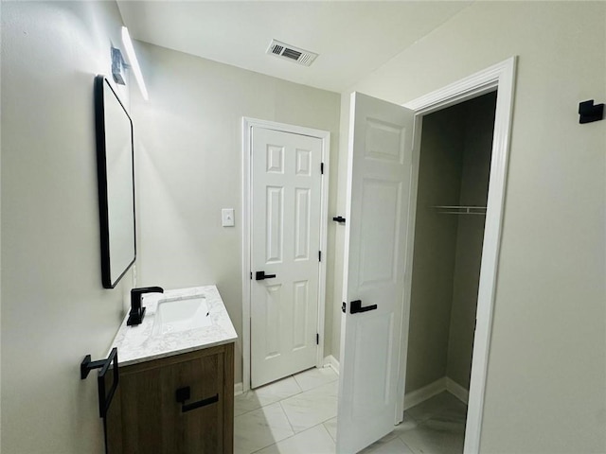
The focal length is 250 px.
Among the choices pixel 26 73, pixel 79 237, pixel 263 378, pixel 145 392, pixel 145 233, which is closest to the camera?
pixel 26 73

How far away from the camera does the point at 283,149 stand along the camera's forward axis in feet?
6.77

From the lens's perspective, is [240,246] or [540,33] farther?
[240,246]

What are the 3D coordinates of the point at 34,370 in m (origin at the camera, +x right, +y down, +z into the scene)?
(-0.58, 0.31, 0.54)

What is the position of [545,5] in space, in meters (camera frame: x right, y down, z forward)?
(0.96, -0.88, 0.98)

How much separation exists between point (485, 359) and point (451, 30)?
5.61ft

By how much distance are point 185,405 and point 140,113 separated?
1746 mm

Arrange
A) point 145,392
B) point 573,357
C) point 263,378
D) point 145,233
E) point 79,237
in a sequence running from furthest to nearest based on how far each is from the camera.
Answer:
point 263,378, point 145,233, point 145,392, point 573,357, point 79,237

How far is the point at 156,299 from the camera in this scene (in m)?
1.68

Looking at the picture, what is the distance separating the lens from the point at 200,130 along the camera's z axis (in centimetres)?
182

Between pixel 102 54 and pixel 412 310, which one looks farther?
pixel 412 310

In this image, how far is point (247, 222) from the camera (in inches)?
78.9

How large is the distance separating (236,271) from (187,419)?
100cm

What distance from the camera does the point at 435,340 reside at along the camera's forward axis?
7.02 ft

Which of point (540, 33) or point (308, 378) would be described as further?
point (308, 378)

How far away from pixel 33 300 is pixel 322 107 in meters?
2.23

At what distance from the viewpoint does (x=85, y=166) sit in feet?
2.77

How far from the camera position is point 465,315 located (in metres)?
2.10

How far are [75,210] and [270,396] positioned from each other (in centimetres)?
201

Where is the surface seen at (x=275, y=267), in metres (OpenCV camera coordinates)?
(-0.24, 0.35, 2.14)

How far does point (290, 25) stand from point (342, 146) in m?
1.07

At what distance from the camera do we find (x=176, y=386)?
1.14 m

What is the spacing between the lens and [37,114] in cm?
58
